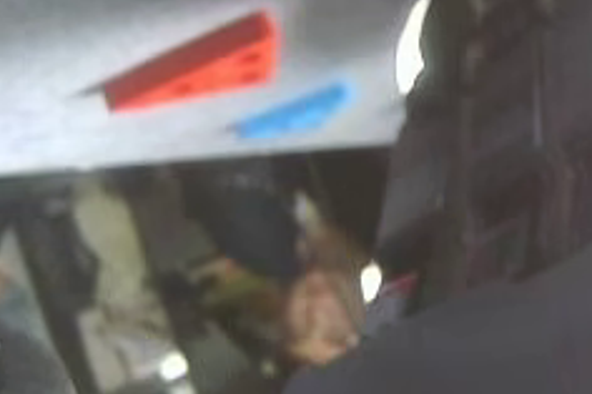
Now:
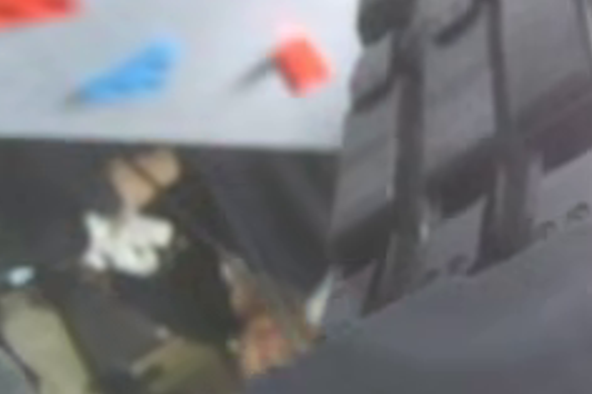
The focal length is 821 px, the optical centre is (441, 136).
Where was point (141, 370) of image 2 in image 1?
[198, 277]
